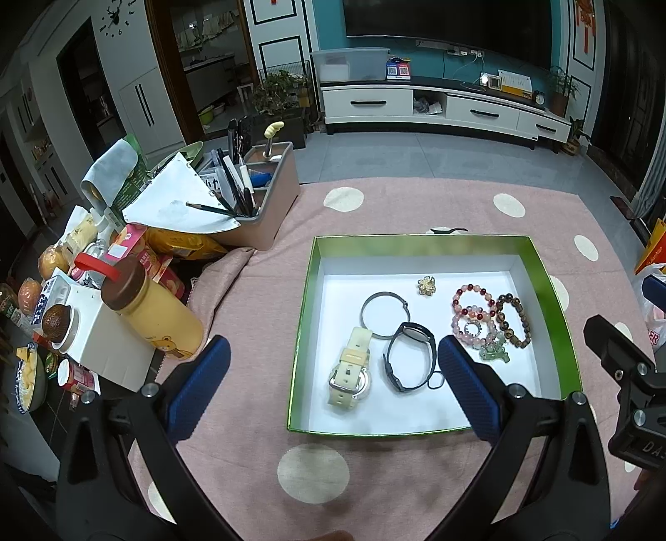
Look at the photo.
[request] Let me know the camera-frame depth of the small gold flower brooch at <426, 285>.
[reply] The camera is separated from the small gold flower brooch at <426, 285> by 11.9 inches.
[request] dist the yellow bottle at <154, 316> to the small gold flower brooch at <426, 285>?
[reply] The segment joining the yellow bottle at <154, 316> and the small gold flower brooch at <426, 285> has a length of 12.5 inches.
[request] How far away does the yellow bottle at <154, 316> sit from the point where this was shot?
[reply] The estimated depth of the yellow bottle at <154, 316> from the camera is 8.7 inches.
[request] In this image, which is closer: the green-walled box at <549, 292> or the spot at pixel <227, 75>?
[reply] When the green-walled box at <549, 292> and the spot at pixel <227, 75> are compared by distance to the camera, the closer is the green-walled box at <549, 292>.
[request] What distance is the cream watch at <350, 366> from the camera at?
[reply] Seen from the camera, the cream watch at <350, 366> lies at a depth of 8.0 inches.
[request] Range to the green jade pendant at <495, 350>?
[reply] The camera is separated from the green jade pendant at <495, 350> by 9.3 inches.
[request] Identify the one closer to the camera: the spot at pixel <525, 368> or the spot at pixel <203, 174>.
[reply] Looking at the spot at pixel <525, 368> and the spot at pixel <203, 174>, what sits nearer the lens is the spot at pixel <525, 368>.
